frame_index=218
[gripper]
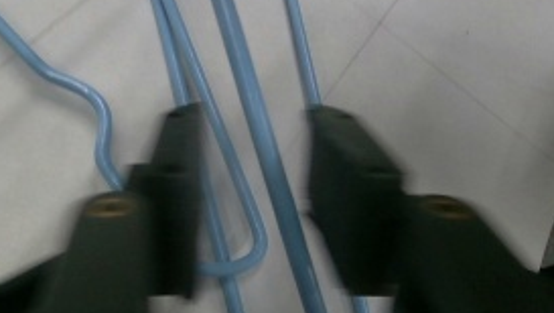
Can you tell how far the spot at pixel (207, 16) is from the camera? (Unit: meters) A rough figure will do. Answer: 0.17 metres
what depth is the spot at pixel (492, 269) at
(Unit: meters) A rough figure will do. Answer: 0.06 metres
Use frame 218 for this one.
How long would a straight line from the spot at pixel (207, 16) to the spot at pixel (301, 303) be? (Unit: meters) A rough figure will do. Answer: 0.11 metres
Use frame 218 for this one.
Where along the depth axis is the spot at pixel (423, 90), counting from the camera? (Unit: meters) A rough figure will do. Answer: 0.20 metres
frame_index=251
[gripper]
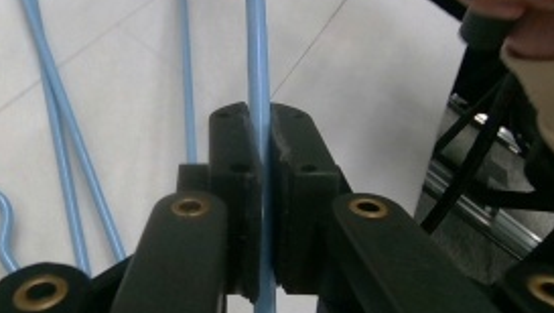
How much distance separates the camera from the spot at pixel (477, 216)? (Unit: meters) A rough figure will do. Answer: 1.46 metres
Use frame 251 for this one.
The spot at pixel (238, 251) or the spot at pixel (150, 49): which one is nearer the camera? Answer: The spot at pixel (238, 251)
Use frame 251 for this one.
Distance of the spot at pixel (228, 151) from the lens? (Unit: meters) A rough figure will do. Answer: 0.10 metres
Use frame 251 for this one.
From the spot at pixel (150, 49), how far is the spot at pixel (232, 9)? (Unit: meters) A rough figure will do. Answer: 0.07 metres
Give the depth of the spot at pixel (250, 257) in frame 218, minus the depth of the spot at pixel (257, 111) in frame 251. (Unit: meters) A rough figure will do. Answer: 0.03 metres
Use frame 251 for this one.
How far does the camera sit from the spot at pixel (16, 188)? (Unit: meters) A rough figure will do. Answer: 0.17 metres
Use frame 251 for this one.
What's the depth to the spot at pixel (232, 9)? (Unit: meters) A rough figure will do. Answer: 0.29 metres
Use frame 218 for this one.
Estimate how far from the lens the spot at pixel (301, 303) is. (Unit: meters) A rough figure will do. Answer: 0.14 metres
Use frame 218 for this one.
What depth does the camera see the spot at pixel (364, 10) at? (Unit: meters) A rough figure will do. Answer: 0.21 metres
